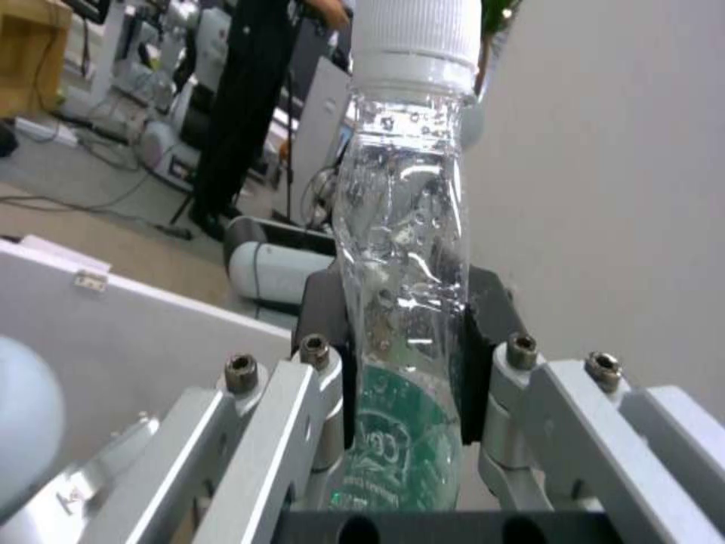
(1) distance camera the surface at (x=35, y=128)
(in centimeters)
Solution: The depth is 191.5 centimeters.
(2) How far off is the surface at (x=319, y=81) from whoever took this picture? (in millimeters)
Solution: Its depth is about 2907 millimeters.
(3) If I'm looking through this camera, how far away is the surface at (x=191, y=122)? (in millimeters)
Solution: Its depth is about 2337 millimeters.
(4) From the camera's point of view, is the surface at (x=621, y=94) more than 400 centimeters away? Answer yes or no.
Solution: no
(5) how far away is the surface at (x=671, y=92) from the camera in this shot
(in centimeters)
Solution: The depth is 136.5 centimeters.
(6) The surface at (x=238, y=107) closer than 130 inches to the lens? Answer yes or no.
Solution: yes
